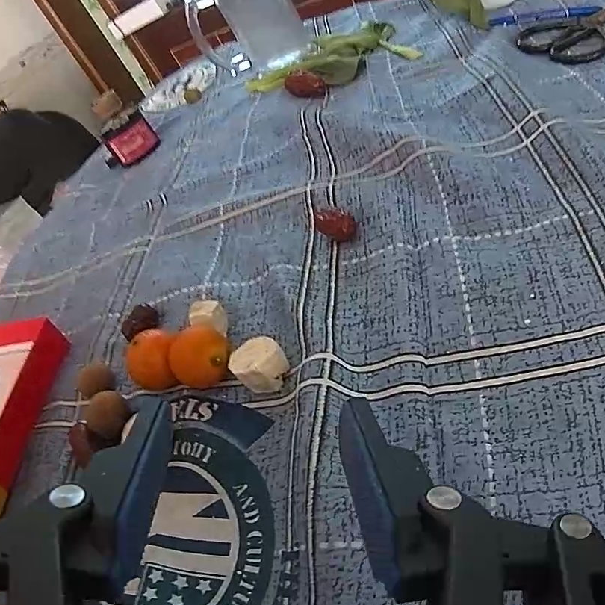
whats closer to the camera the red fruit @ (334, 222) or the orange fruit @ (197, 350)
orange fruit
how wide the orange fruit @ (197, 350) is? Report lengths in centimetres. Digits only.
3.0
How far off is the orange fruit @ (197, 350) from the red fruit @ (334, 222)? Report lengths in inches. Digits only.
4.2
